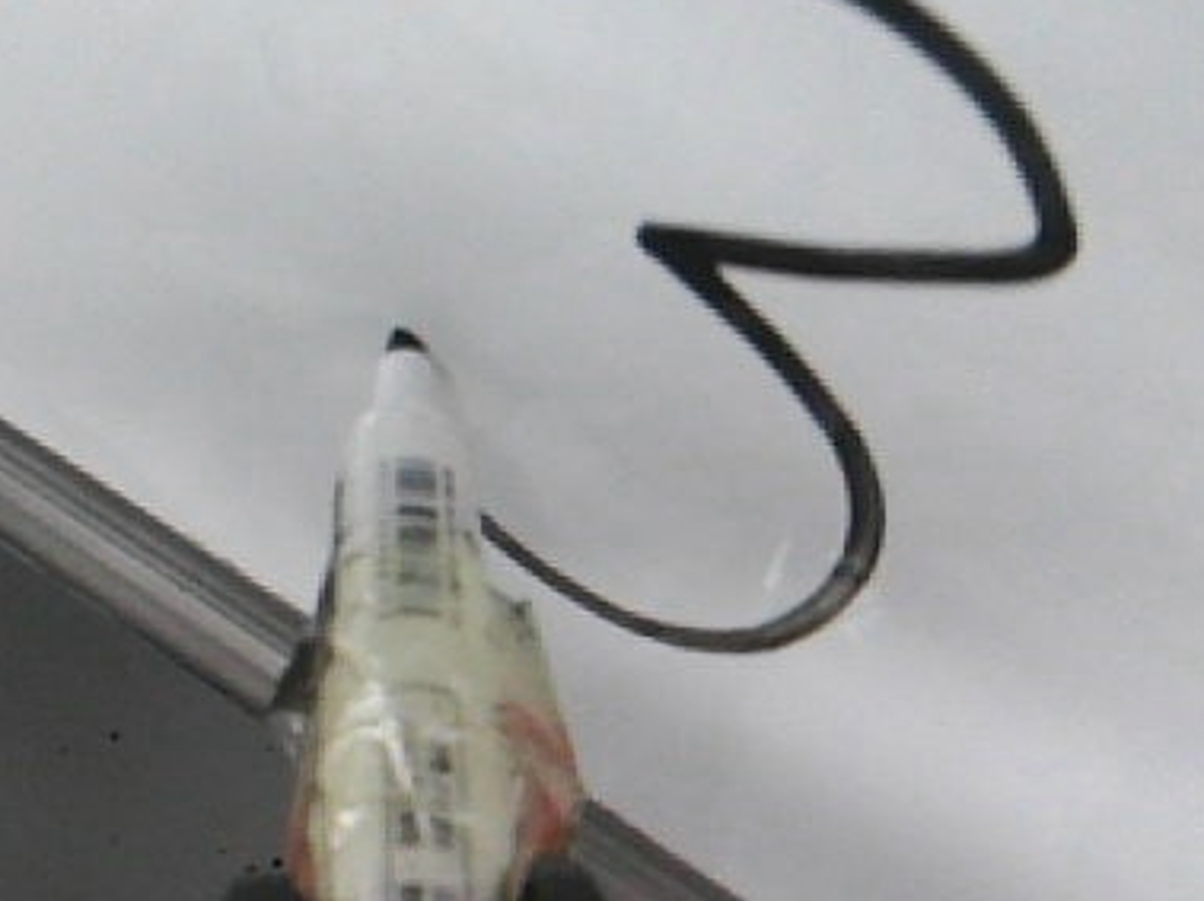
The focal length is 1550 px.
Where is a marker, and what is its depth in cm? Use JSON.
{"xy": [437, 772], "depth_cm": 11.6}
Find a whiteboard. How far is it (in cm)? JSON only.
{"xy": [125, 128], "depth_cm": 18.4}
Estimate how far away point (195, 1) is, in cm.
16.8
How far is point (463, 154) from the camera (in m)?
0.161
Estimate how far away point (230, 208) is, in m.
0.182
